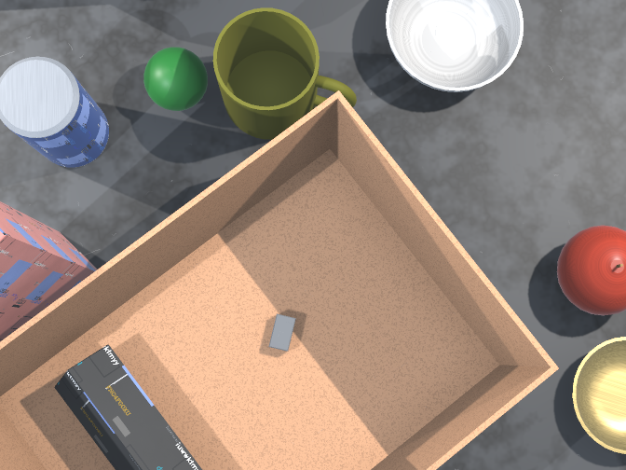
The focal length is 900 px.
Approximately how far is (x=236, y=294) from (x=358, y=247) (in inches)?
4.67

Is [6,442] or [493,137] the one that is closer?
[6,442]

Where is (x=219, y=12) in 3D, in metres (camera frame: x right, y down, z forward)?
(-0.088, -0.210, 0.856)

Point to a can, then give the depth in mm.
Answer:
(51, 111), 716 mm

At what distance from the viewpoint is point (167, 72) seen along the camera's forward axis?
2.589 feet

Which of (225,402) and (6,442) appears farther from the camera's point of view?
(225,402)

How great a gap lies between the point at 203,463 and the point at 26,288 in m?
0.236

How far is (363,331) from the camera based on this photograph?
81.6cm

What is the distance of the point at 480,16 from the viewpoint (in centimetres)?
85.1

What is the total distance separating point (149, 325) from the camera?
81.3 cm

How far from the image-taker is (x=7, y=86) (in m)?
0.718

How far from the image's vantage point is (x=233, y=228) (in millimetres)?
826

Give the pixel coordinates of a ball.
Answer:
[175,78]

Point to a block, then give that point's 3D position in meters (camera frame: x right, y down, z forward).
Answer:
[282,332], at (-0.027, 0.086, 0.801)

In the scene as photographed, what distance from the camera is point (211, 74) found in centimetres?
84.8

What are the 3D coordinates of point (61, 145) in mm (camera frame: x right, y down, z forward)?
(-207, -73, 753)

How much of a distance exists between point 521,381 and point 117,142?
42.1cm

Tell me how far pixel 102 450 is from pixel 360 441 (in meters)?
0.223

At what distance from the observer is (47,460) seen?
2.614 ft

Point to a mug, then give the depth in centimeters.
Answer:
(270, 72), 84.5 centimeters
